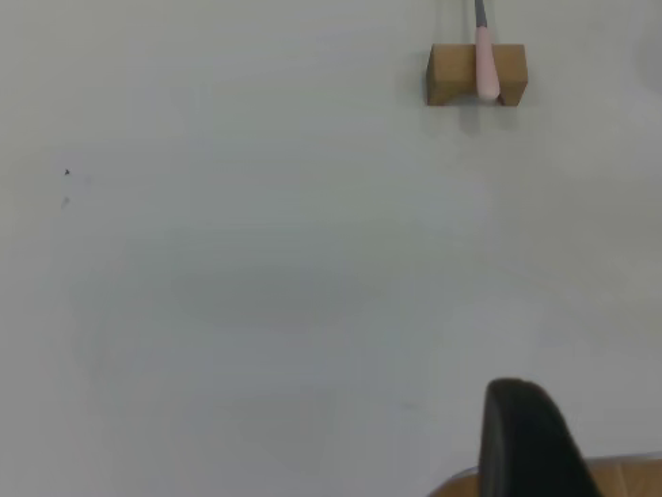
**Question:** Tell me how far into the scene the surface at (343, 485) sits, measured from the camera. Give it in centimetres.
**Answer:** 45.5 cm

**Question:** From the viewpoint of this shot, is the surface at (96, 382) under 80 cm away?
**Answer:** yes

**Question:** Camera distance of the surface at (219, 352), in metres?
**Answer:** 0.486 m

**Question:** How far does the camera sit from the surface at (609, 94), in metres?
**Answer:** 0.574 m

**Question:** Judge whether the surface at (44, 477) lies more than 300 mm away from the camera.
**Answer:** yes

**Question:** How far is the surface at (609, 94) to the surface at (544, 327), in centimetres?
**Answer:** 18.1 cm

